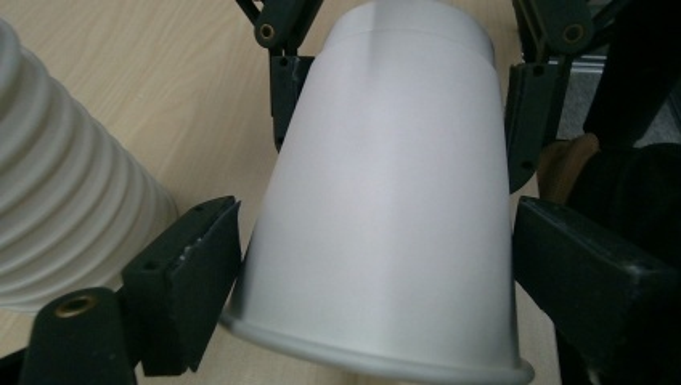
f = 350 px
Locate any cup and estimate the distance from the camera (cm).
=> <386, 199>, 8 cm
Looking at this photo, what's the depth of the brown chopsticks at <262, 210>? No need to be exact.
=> I'd need a view that shows the brown chopsticks, and this one doesn't.
